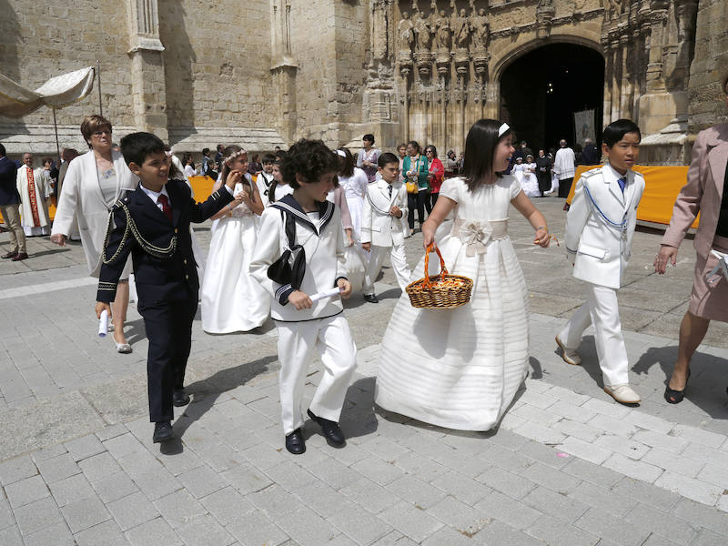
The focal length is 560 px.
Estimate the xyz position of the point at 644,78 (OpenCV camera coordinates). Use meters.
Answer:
(7.65, -5.30, 15.12)

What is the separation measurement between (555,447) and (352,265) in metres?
3.51

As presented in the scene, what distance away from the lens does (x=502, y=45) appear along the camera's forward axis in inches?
748

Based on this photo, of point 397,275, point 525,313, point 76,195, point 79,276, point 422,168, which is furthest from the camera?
point 422,168

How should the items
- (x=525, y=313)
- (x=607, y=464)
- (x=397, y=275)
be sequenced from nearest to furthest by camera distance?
1. (x=607, y=464)
2. (x=525, y=313)
3. (x=397, y=275)

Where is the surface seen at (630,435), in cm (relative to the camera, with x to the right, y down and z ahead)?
(156, 95, 325)

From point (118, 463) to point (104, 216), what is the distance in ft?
9.51

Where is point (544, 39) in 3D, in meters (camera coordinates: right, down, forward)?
(5.87, -7.58, 18.03)

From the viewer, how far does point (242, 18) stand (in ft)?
65.4

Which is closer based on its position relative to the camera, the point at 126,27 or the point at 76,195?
the point at 76,195

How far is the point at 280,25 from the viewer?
20276 millimetres

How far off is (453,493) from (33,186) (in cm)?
1343

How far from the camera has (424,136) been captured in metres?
20.0

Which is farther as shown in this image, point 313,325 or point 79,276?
point 79,276

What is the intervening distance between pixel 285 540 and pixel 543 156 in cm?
1896

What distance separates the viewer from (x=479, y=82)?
63.8 feet

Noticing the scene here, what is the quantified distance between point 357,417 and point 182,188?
186 cm

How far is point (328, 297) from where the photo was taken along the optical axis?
10.0ft

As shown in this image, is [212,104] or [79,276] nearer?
[79,276]

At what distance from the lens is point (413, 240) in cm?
1111

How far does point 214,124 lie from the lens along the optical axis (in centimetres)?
1966

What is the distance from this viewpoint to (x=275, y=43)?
2059 centimetres

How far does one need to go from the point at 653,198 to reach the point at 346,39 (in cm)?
1226
